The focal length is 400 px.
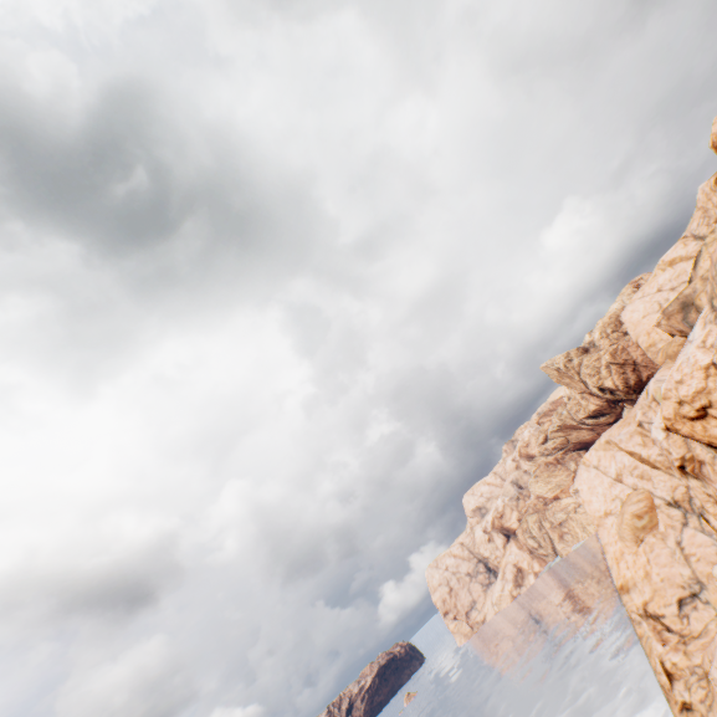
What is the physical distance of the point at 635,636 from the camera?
5444 centimetres

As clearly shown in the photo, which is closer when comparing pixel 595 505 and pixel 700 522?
pixel 700 522

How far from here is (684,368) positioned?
1040 inches

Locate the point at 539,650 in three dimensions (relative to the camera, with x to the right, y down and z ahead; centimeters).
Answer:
(3518, 5716, 7894)

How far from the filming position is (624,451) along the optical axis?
43.7 m

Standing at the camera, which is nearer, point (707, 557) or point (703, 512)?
point (703, 512)

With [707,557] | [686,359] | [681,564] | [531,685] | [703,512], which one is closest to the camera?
[686,359]

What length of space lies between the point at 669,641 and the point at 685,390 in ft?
93.1

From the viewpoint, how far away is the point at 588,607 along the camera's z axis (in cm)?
7790

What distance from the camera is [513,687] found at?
73358 mm

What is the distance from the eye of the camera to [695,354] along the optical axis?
25.8m

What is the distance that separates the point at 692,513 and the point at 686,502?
1.03 metres

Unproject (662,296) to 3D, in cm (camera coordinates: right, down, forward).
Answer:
(3477, -709, 4696)

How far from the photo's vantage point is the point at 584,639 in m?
66.8

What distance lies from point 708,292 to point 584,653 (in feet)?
206

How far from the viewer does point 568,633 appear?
74.8 metres

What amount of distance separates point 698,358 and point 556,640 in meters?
75.6

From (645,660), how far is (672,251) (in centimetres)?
4792

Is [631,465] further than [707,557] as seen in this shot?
Yes

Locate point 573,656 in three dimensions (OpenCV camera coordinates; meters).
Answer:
(34.02, 47.59, 64.54)

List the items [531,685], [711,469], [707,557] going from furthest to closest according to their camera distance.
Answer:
[531,685], [707,557], [711,469]

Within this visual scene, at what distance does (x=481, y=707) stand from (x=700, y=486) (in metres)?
75.3

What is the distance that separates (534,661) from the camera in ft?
249
